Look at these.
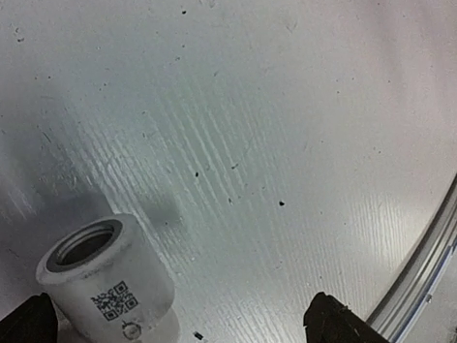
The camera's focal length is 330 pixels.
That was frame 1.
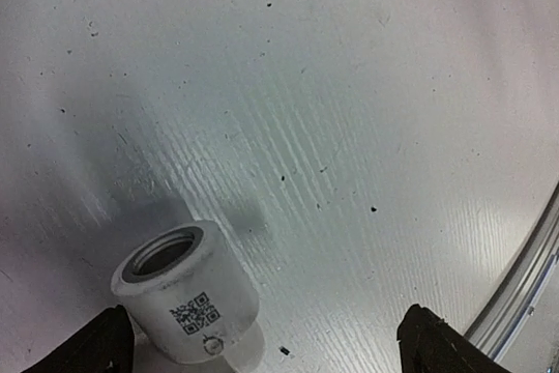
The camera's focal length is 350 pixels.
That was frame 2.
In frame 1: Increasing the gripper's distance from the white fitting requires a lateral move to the right.
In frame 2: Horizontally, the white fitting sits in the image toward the left.
